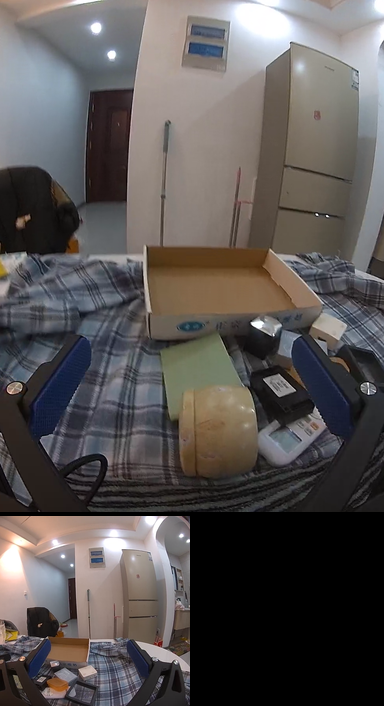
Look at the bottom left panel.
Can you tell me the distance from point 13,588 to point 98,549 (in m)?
2.00

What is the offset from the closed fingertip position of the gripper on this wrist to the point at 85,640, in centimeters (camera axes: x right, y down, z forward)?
(-4.1, 11.3, 31.1)

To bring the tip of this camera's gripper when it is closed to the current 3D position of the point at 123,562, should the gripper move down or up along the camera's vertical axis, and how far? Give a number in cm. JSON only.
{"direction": "up", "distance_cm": 82.8}

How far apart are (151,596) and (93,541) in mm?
1657

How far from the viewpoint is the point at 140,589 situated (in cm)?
117.2

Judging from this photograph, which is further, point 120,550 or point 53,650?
point 120,550

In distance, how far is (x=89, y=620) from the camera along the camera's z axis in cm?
178.2

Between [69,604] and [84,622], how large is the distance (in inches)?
117.09

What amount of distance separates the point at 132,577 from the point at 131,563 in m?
0.22

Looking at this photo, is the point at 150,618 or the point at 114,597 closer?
the point at 150,618

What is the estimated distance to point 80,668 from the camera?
0.25m

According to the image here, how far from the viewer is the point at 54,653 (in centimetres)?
35.2

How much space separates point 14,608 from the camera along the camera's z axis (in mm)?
1332

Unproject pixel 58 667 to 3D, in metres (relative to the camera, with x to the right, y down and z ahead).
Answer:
(-0.115, 0.185, 0.235)

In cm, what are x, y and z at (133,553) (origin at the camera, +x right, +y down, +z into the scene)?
(62.9, -90.3, 110.4)

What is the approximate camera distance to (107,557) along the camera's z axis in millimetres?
1628

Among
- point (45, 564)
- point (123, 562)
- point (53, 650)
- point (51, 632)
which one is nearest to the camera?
point (53, 650)

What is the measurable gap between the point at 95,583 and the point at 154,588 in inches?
43.76

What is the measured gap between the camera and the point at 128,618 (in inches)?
50.85

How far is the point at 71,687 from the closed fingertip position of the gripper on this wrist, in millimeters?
171

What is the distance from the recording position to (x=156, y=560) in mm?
1259

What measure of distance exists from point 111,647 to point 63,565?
145.15 inches

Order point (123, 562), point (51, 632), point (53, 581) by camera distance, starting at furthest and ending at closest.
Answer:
point (53, 581) → point (51, 632) → point (123, 562)

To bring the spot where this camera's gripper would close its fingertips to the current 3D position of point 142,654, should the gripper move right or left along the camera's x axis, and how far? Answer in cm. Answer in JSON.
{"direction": "right", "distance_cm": 5.7}

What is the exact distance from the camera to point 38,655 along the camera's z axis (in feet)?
0.23

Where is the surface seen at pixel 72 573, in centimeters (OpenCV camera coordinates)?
(-112.2, -195.4, 429.9)

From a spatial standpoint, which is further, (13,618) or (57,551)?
(57,551)
